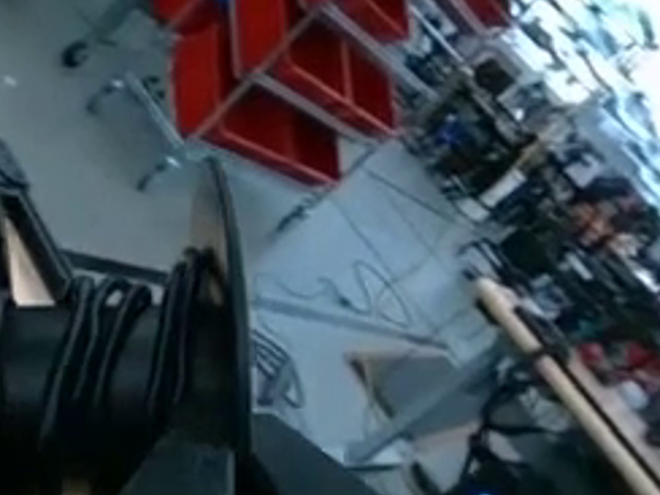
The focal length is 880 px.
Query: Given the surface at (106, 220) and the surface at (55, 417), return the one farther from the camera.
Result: the surface at (106, 220)
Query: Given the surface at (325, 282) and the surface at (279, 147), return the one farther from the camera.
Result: the surface at (325, 282)
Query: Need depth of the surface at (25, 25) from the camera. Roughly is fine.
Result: about 11 ft
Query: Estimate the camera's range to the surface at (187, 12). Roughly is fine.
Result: about 11 ft
